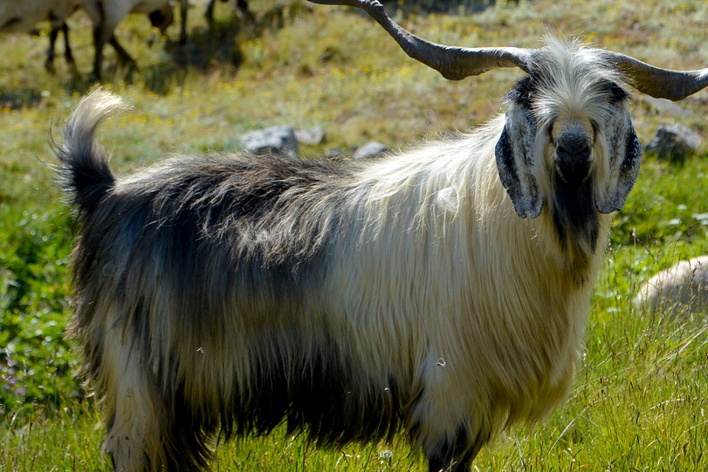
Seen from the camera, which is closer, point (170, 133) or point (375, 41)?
point (170, 133)

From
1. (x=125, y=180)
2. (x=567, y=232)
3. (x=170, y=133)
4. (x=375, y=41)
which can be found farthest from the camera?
(x=375, y=41)

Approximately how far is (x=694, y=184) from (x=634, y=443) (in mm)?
8188

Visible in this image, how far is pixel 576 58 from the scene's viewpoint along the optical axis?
7322 mm

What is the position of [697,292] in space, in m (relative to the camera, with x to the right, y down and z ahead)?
(1.86, 0.31, 11.46)

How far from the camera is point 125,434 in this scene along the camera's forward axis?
325 inches

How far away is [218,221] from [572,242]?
5.17ft

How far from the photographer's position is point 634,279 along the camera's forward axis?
1160 cm

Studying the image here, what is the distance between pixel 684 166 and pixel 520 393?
10155 millimetres

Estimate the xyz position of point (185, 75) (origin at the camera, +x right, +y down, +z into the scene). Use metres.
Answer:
(-2.02, -1.92, 25.50)

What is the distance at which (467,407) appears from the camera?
25.5ft

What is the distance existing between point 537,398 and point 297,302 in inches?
38.3

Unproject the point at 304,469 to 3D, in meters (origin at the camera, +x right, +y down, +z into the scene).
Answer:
(-0.20, 0.96, 8.80)

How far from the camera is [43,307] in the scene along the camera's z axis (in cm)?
1499

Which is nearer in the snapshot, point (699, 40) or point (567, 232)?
point (567, 232)

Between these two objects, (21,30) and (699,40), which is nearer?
(699,40)

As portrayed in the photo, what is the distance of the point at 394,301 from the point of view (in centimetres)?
790

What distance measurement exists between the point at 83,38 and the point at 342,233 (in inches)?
835

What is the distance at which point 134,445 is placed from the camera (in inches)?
324

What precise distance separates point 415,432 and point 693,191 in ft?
29.6

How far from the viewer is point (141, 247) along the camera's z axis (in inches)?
325

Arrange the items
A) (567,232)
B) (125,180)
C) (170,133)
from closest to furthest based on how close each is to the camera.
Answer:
(567,232) < (125,180) < (170,133)

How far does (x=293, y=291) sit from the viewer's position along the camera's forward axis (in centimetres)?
802
